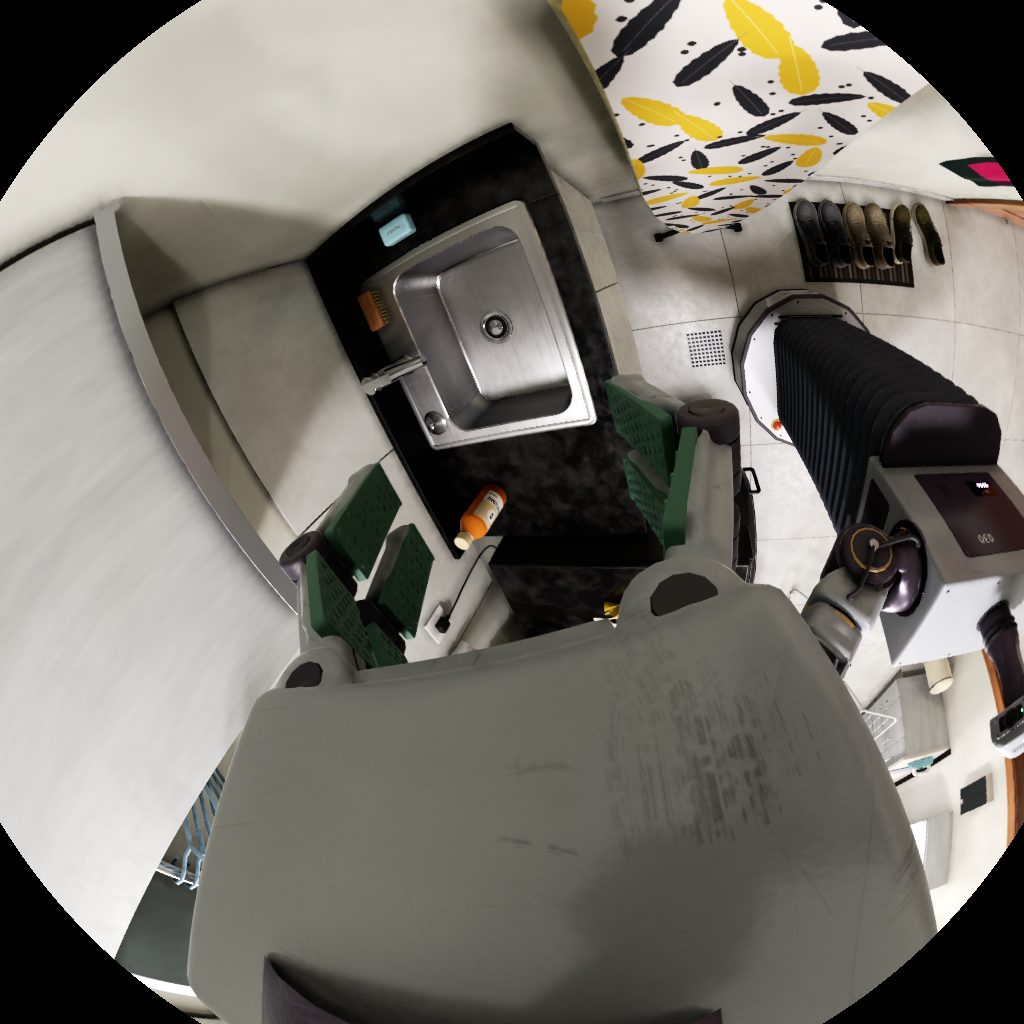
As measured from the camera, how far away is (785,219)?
2.424 feet

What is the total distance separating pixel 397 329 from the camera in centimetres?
76.0

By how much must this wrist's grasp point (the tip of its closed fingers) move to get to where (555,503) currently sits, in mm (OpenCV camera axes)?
(113, -14, 797)

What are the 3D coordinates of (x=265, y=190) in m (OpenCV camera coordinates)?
(-0.330, -0.430, 0.261)

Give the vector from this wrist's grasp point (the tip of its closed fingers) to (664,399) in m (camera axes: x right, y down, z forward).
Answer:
(0.041, -0.022, -0.043)

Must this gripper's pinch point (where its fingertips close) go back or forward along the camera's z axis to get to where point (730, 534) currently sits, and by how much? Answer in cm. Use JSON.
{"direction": "back", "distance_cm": 7.9}

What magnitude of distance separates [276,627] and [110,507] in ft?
0.671

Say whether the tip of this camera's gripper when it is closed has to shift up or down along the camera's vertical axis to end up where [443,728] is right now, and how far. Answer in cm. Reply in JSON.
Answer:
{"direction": "down", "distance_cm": 3.0}

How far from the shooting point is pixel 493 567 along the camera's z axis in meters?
1.028

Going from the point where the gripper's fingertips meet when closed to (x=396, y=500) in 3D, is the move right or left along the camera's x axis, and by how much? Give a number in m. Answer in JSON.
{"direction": "left", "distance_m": 0.045}

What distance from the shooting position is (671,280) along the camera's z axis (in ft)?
3.631

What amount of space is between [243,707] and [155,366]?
32.6 cm

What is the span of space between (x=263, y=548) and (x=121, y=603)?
0.154 m

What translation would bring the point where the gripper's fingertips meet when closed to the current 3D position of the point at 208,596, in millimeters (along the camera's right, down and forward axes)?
(-276, 85, 112)

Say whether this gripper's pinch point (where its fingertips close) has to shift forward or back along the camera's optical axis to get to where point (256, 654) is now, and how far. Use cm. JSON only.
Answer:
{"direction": "forward", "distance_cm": 14.7}

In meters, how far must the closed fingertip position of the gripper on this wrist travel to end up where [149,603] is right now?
0.323

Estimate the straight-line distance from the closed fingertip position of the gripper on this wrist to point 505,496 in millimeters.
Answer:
835

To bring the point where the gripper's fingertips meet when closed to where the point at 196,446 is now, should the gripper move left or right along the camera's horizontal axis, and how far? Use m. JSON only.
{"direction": "left", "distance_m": 0.272}

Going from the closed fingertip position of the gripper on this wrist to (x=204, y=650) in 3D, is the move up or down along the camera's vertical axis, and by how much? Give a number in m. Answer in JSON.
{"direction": "down", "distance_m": 0.134}

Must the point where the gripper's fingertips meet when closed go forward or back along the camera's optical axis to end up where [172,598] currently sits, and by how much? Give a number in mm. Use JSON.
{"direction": "forward", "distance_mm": 80}
